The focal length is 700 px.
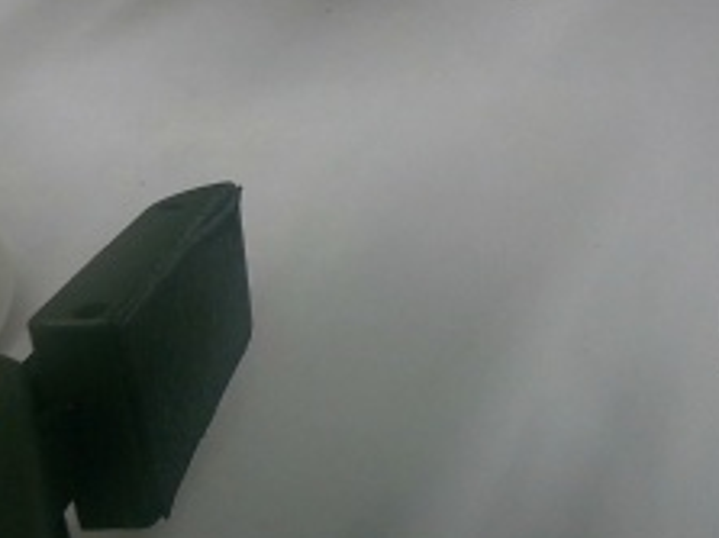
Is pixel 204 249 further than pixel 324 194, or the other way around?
pixel 324 194

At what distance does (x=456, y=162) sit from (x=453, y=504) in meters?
0.086

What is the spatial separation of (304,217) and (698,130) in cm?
10.6

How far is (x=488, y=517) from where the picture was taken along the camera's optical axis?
127mm

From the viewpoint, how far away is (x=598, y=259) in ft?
0.514

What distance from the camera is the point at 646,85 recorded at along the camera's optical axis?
188 millimetres

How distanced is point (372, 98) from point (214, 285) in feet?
0.362

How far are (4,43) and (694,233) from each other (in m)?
0.204

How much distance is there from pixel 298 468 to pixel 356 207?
0.064m

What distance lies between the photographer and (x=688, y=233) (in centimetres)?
15.8

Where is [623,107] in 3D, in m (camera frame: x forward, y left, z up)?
(0.184, -0.073, 0.044)

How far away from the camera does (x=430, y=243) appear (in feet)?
0.537

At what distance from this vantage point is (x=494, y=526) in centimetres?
12.6

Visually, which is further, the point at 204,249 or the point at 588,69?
the point at 588,69

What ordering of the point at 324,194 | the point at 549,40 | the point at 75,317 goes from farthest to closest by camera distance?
1. the point at 549,40
2. the point at 324,194
3. the point at 75,317

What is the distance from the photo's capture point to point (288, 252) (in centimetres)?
16.5

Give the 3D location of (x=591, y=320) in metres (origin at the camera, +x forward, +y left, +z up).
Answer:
(0.148, -0.050, -0.011)

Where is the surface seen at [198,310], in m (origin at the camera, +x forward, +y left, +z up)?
(0.092, 0.020, -0.005)

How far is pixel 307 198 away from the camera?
0.174 meters

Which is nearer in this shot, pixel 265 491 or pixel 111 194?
pixel 265 491

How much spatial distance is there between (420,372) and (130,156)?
9.7 centimetres

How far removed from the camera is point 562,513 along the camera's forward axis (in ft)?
0.412

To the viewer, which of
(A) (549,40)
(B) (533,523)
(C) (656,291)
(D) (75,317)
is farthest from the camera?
(A) (549,40)
